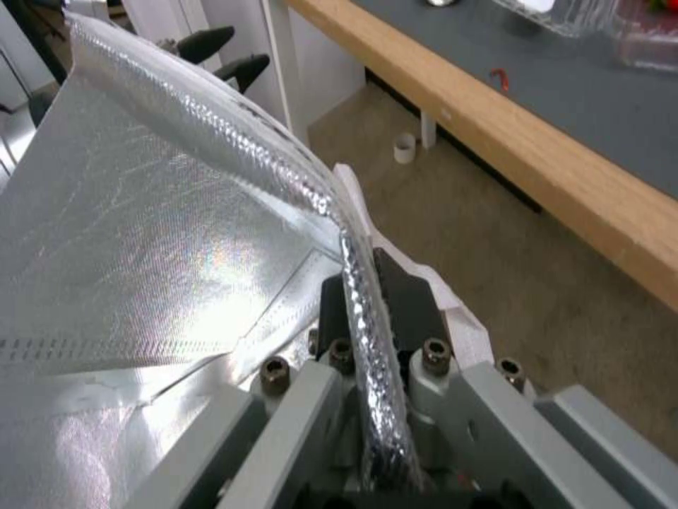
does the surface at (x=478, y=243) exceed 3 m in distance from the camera no
